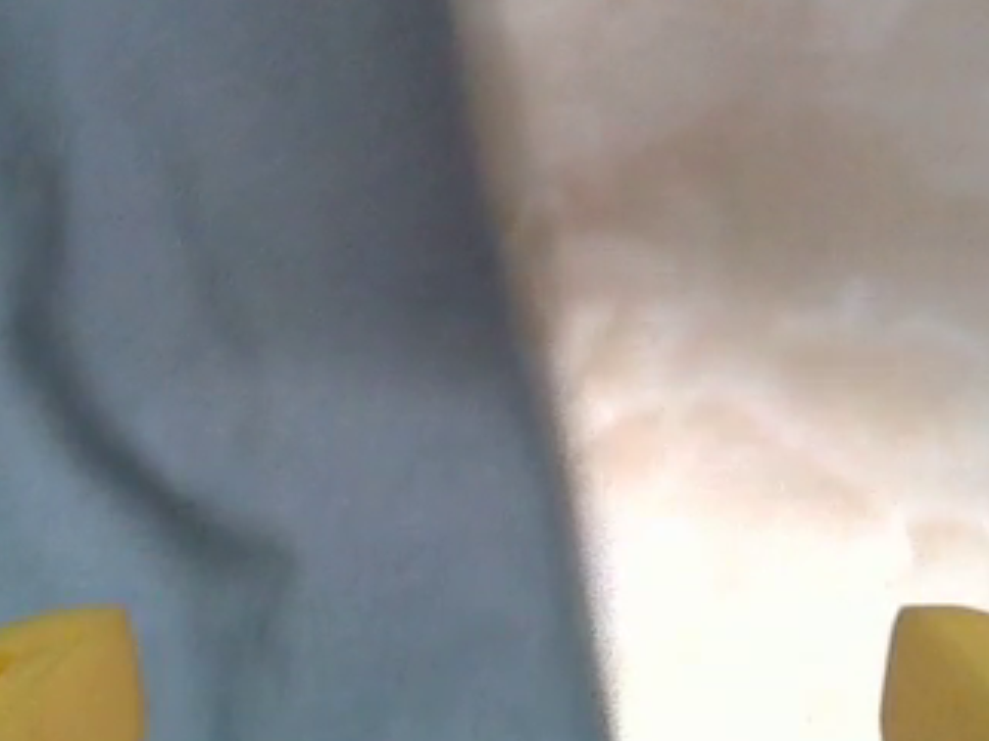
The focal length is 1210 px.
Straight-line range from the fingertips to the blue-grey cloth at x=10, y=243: 11 centimeters.
